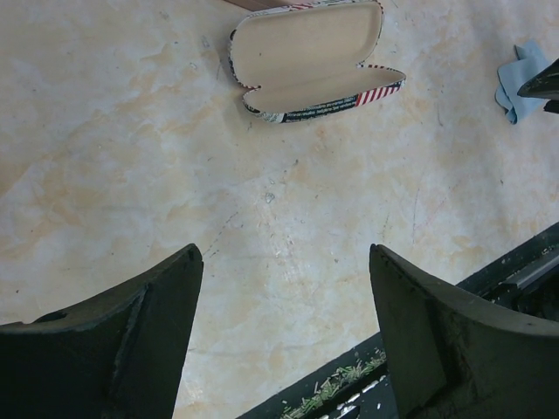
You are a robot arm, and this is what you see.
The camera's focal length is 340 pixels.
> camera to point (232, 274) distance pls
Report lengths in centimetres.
approx. 29.0 cm
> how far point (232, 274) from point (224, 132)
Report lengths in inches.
approx. 4.8 in
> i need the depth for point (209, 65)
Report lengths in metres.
approx. 0.294 m
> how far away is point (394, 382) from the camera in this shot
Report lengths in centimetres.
approx. 11.6 cm
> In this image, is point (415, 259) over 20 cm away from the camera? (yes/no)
yes
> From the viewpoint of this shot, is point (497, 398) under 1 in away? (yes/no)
no
